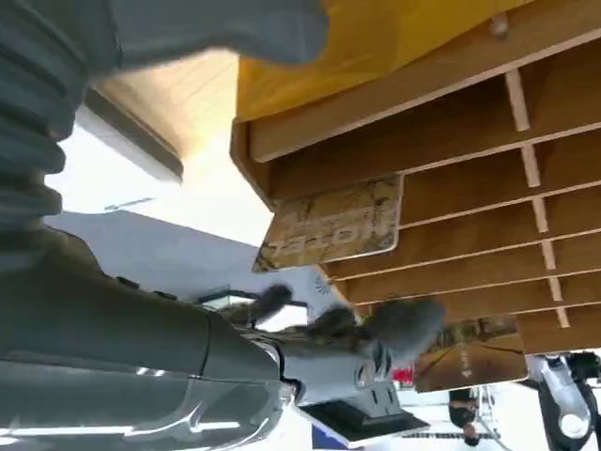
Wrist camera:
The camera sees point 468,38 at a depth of 12cm.
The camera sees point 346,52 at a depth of 15cm.
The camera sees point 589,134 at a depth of 14cm.
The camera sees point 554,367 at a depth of 154cm.
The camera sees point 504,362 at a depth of 19cm.
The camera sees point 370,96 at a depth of 14cm.
